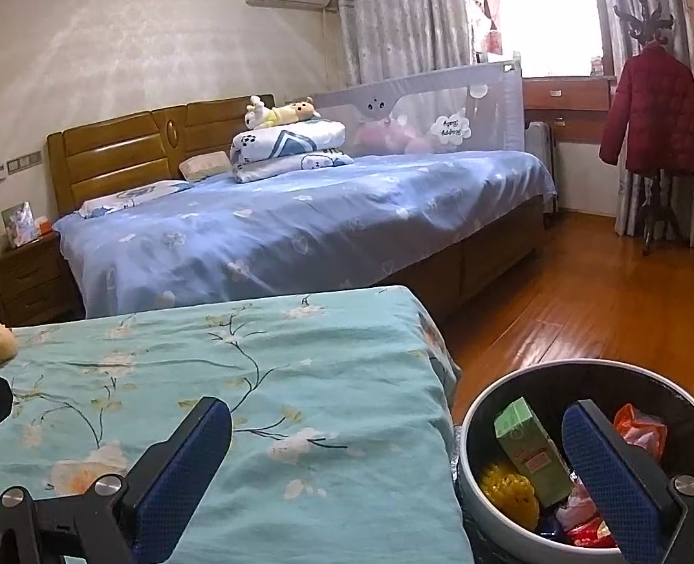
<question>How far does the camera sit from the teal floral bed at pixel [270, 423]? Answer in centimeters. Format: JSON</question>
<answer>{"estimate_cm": 27.2}</answer>
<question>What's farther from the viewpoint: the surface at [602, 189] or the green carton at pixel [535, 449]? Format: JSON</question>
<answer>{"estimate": "surface at [602, 189]"}</answer>
